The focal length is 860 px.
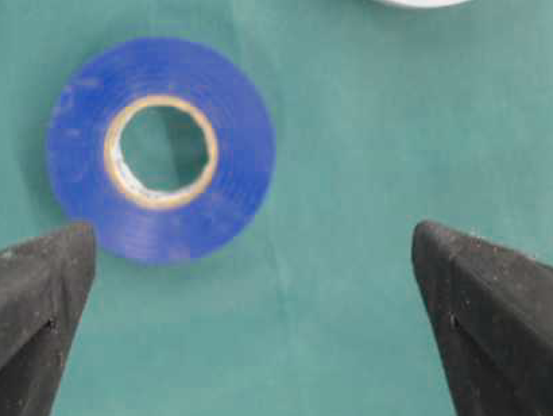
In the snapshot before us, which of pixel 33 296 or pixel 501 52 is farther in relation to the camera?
pixel 501 52

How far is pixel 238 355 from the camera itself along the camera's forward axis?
0.310m

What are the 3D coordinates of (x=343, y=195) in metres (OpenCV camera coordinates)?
(0.023, -0.004, 0.301)

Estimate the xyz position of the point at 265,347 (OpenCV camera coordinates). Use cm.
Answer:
(-0.4, 5.0, 31.0)

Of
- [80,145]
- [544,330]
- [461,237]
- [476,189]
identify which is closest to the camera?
[544,330]

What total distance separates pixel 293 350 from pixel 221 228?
0.190ft

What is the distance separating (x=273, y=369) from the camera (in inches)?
12.25

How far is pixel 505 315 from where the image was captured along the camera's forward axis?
0.119 m

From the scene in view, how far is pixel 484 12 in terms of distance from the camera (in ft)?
0.961

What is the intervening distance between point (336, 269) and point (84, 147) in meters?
0.098

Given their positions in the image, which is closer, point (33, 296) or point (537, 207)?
point (33, 296)

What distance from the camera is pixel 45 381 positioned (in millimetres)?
138

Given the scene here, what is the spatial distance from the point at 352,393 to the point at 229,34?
0.136m

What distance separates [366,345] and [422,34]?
111mm

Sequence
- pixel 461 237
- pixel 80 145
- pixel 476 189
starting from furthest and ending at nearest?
pixel 476 189, pixel 80 145, pixel 461 237

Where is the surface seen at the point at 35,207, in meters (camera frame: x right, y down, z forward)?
(-0.084, 0.000, 0.295)

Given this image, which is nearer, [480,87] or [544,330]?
[544,330]

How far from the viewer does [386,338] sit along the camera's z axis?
0.312 meters

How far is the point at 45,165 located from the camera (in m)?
0.293

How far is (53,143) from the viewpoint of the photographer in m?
0.274

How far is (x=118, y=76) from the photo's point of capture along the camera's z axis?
27.1 cm

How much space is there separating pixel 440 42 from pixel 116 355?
0.158 meters

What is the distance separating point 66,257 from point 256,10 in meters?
0.165
